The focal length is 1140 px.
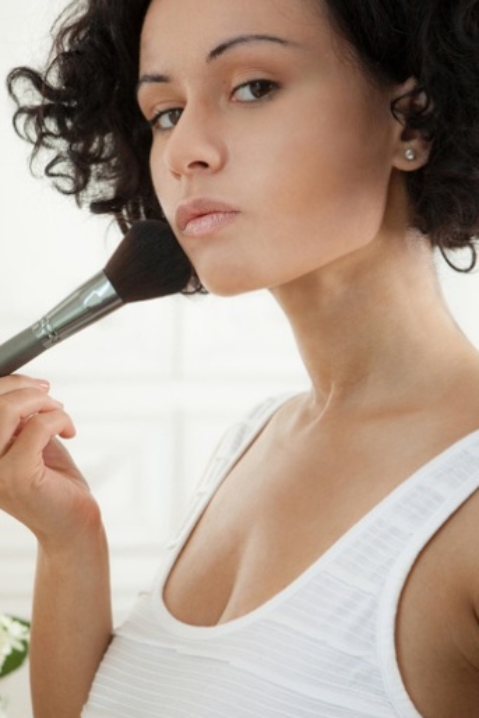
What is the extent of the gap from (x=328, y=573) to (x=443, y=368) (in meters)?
0.16

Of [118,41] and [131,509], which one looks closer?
[118,41]

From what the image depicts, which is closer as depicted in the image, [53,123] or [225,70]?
[225,70]

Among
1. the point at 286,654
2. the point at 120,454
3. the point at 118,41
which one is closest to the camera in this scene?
the point at 286,654

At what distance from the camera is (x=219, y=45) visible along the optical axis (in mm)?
721

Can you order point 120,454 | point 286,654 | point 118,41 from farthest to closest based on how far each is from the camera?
1. point 120,454
2. point 118,41
3. point 286,654

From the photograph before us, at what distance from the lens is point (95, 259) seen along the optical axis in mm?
2131

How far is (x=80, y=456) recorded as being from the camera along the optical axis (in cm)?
215

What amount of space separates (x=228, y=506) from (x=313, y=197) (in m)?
0.29

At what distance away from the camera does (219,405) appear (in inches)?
87.1

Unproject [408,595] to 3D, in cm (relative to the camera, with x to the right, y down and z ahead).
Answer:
(10, 14, 67)

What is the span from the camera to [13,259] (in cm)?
209

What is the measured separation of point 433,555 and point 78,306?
276 millimetres

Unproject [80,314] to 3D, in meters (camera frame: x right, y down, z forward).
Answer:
(-0.10, -0.03, 0.74)

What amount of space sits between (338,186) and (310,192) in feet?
0.07

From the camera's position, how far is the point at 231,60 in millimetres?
717

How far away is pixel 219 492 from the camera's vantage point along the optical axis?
0.94 metres

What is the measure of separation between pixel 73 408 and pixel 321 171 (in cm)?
149

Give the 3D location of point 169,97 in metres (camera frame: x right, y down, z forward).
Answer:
(-0.05, -0.18, 0.78)

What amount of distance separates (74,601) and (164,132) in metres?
0.37

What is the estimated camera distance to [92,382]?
2144 millimetres

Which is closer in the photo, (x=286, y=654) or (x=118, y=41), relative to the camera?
(x=286, y=654)

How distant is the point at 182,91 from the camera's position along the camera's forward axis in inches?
30.0
